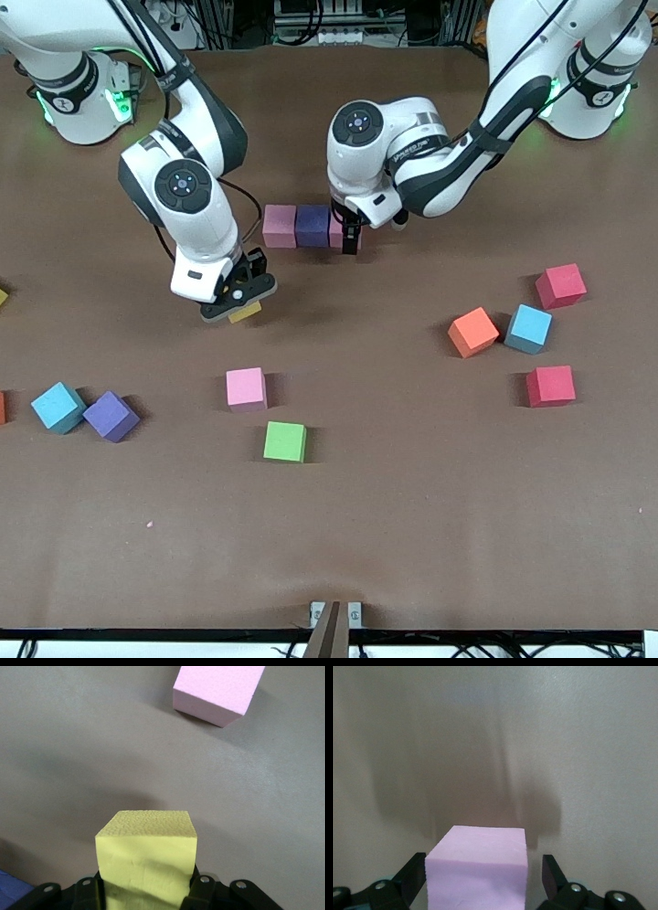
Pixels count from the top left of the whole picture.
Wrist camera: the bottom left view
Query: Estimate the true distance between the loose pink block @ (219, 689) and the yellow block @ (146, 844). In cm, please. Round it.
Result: 13 cm
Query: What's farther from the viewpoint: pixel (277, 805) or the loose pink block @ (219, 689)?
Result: pixel (277, 805)
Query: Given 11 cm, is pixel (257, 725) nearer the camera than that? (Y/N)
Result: N
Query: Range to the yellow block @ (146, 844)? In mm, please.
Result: 110 mm
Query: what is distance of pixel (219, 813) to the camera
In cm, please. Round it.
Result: 23 cm
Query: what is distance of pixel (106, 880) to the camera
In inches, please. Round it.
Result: 5 in
